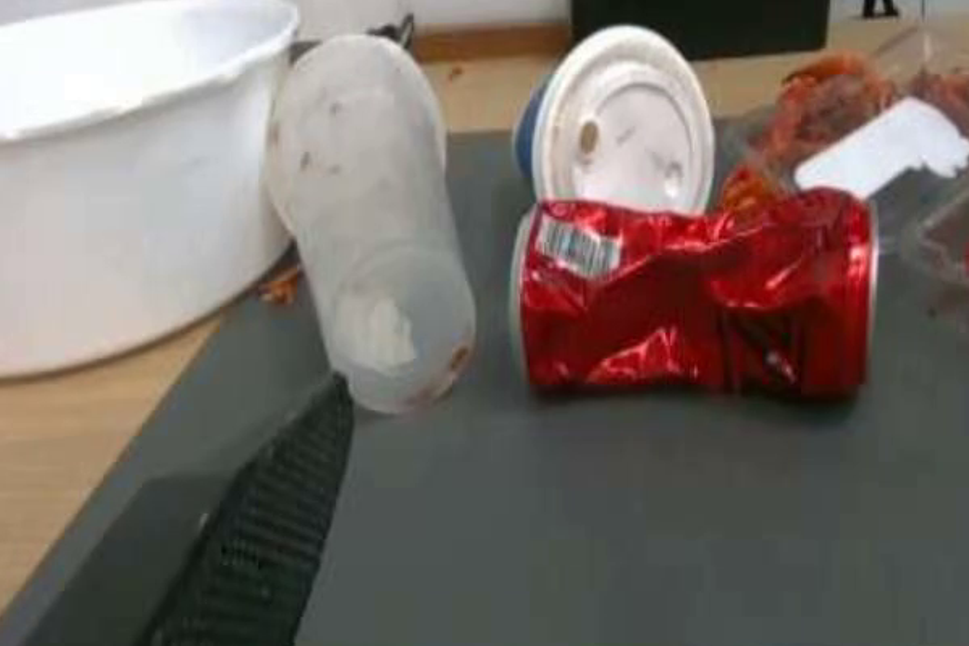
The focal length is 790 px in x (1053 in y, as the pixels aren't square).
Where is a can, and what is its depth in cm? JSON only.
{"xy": [698, 297], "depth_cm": 29.6}
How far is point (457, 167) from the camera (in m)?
0.53
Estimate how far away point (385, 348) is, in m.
0.30
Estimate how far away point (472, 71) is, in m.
0.73
